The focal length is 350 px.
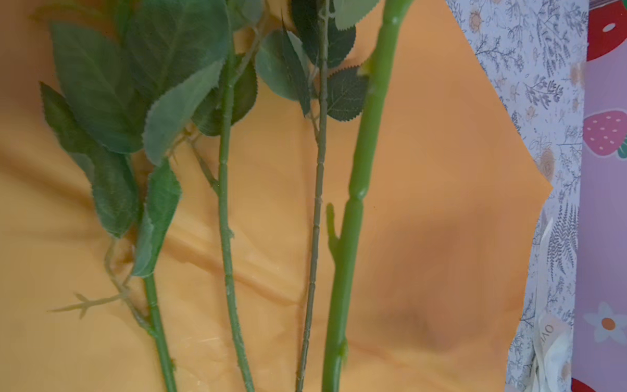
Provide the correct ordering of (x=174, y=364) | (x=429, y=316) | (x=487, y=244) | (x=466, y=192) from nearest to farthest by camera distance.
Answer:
(x=174, y=364), (x=429, y=316), (x=466, y=192), (x=487, y=244)

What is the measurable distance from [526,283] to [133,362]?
41.6cm

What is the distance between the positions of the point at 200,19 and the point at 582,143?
2.032 ft

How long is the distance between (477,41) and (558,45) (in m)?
0.189

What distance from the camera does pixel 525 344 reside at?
0.420m

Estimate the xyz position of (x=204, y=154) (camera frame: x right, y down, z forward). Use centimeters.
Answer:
(-5.8, -2.0, 19.3)

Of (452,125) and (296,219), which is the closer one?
(296,219)

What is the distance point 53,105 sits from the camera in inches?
5.88

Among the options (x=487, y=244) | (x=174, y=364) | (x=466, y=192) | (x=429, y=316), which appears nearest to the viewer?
(x=174, y=364)

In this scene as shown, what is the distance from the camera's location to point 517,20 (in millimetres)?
384

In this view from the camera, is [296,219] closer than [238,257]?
No

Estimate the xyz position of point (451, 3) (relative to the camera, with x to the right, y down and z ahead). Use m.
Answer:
(0.123, -0.158, 0.318)

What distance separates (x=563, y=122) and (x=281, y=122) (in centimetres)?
43.5

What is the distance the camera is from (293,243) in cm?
22.5

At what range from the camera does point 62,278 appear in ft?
0.522

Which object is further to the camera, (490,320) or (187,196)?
(490,320)

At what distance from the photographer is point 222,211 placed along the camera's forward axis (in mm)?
196

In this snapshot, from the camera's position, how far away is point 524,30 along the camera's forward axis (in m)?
0.394

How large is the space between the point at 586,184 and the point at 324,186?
0.527m

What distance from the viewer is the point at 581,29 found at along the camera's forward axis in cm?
48.4

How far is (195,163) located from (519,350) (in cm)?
43.7

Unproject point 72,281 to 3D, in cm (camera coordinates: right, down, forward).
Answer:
(-10.9, 3.7, 16.1)

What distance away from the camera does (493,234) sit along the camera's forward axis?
36.7cm
